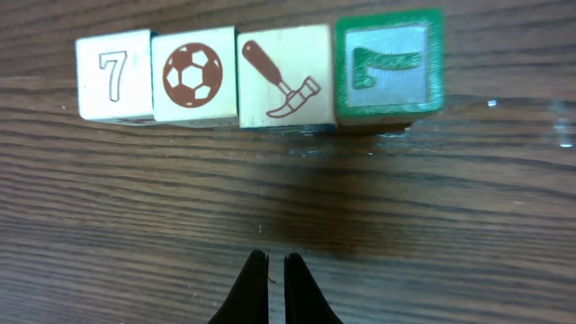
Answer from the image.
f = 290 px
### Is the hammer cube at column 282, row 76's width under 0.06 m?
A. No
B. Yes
B. Yes

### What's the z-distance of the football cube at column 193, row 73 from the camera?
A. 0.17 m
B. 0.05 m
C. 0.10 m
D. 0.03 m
C. 0.10 m

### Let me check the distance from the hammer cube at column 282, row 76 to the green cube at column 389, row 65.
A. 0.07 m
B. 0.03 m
B. 0.03 m

